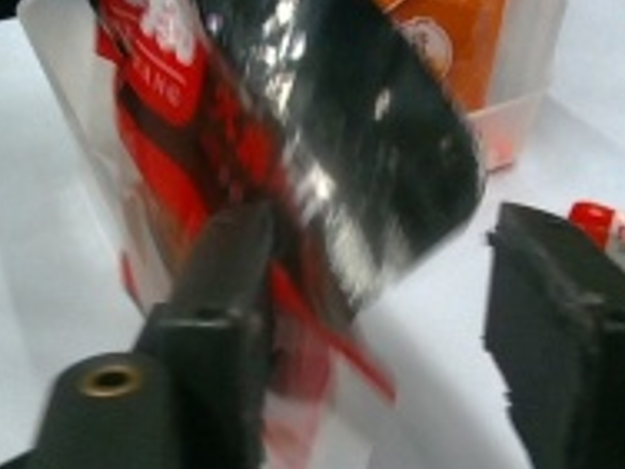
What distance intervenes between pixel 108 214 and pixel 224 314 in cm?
29.3

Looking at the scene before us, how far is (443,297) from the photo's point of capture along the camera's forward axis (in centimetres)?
32.2

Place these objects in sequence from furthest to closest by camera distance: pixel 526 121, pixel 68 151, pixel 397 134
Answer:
pixel 68 151, pixel 526 121, pixel 397 134

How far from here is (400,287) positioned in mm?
326

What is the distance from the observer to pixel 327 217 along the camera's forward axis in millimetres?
112

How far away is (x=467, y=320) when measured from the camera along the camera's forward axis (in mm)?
312

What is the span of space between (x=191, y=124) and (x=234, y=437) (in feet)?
0.248

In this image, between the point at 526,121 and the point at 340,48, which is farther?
the point at 526,121

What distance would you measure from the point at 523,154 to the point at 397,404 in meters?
0.178

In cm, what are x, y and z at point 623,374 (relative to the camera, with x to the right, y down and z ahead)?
(3.2, 1.4, 7.3)

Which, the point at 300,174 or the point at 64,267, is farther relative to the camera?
the point at 64,267

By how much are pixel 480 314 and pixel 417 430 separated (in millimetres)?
66

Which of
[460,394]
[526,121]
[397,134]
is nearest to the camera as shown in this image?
[397,134]

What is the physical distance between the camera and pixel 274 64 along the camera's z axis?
0.381 ft

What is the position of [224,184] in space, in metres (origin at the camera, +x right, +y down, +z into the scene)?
(-0.016, -0.009, 0.133)

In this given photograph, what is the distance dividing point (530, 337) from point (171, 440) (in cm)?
4.7

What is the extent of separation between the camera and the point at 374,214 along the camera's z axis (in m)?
0.110

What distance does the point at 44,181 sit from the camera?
38.3cm

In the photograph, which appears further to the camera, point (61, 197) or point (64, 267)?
point (61, 197)

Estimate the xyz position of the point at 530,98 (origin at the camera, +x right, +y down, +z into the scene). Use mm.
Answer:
(104, -65, 346)

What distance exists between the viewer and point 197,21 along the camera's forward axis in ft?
0.413

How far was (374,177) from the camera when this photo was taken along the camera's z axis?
0.360 feet

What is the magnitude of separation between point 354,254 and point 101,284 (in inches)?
9.57
